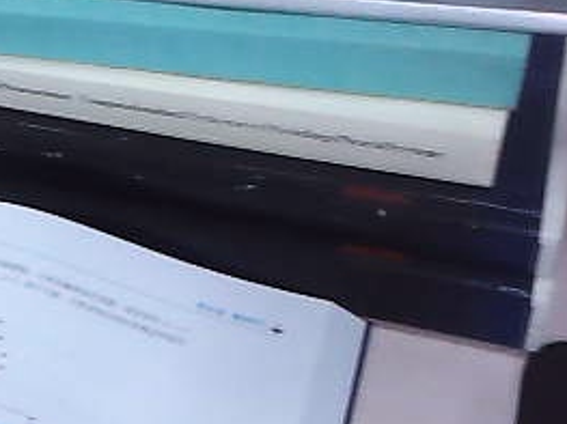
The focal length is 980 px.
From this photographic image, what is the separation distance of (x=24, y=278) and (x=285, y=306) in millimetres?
100

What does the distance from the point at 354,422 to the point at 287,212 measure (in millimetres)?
80

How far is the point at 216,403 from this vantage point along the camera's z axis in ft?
1.136

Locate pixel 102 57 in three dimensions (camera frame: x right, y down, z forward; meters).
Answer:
(-0.070, -0.061, 0.375)

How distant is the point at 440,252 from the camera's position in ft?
1.190

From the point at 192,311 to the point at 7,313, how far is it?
70 mm

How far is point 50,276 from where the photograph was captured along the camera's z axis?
1.206 feet

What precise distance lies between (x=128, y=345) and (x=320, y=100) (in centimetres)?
11.4

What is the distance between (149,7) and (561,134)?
158 mm

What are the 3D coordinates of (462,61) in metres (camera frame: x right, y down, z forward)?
(0.060, -0.051, 0.345)

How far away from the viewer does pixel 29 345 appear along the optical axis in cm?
34.8

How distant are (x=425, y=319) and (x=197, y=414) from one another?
93 millimetres

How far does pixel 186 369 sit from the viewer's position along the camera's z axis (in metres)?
0.353

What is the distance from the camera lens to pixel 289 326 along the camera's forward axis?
0.371 m

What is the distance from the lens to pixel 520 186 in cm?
36.3

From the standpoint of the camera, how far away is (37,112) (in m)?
0.395

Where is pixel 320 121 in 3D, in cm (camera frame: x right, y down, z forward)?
(1.3, -3.3, 36.3)

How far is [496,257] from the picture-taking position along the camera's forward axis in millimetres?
358
